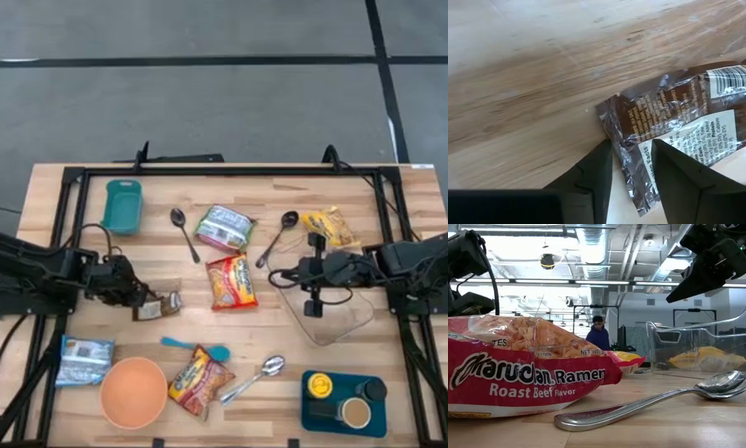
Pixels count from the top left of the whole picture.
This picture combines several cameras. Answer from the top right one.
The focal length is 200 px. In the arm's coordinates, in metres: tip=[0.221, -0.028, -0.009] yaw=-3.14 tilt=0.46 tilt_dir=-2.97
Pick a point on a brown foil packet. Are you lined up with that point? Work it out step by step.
Brown foil packet: pixel (708, 118)
Going straight down, the gripper lands at: (634, 148)
Gap right in the image ≈ 0.041 m
Gap up in the image ≈ 0.014 m
Image right, in the arm's axes = (cos(yaw), sin(yaw)) = (cos(-3.14), sin(-3.14)) = (-1.000, -0.002)
Image up, in the arm's axes = (-sin(yaw), cos(yaw)) = (0.002, -1.000)
Move = gap right × image right + gap up × image up = 0.041 × (-1.000, -0.002) + 0.014 × (0.002, -1.000) = (-0.041, -0.014) m
New position = tip + move = (0.221, -0.028) + (-0.041, -0.014) = (0.180, -0.042) m
Distance to move = √((-0.041)² + (-0.014)²) = 0.043 m
Lined up (within 0.02 m)? 0.043 ≥ 0.02, so no
